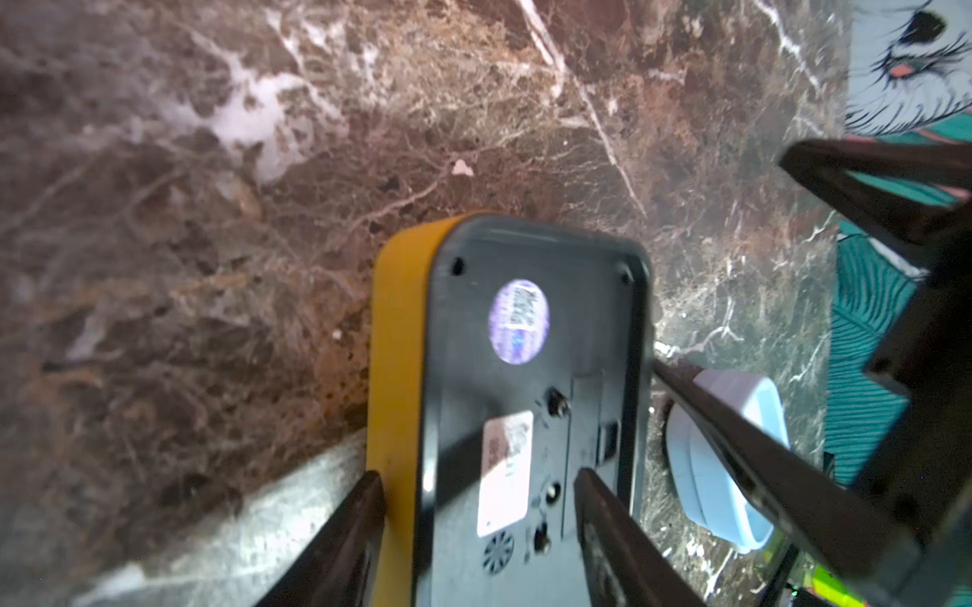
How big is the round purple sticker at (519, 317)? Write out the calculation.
Physical size ≈ 2.4 cm
Endpoints: (519, 279), (519, 364)
Size in the image = 364 - 279 = 85 px
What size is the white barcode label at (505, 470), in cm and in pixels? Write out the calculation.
Physical size ≈ 3.2 cm
Endpoints: (501, 528), (509, 415)
Size in the image = sqrt((509 - 501)^2 + (528 - 415)^2) = 113 px
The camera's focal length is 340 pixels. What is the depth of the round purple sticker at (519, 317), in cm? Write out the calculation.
Distance from the camera = focal length * physical size / size in the image = 340 * 2.4 / 85 = 9.6 cm
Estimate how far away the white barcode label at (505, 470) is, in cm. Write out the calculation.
Distance from the camera = focal length * physical size / size in the image = 340 * 3.2 / 113 = 9.6 cm
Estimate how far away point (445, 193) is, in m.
0.124
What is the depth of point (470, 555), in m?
0.096
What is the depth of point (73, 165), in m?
0.073
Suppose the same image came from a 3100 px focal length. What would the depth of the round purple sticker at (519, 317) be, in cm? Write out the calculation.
Distance from the camera = focal length * physical size / size in the image = 3100 * 2.4 / 85 = 87.5 cm
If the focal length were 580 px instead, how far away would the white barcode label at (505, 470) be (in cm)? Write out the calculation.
Distance from the camera = focal length * physical size / size in the image = 580 * 3.2 / 113 = 16.4 cm
